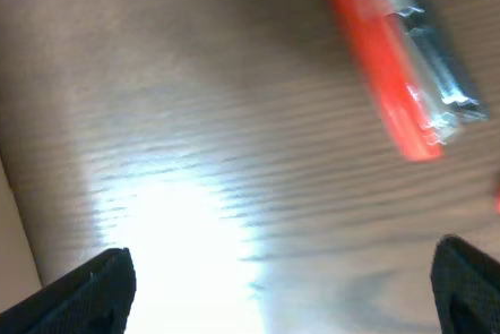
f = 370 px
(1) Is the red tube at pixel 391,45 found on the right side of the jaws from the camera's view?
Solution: Yes.
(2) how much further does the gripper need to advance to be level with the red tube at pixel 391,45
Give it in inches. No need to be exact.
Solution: It's 4 inches.
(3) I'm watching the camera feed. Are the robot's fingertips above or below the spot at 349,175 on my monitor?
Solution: The robot's fingertips appear below the spot at 349,175 in the photo.
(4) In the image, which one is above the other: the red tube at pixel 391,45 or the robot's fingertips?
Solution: The red tube at pixel 391,45 appears above the robot's fingertips in the image.
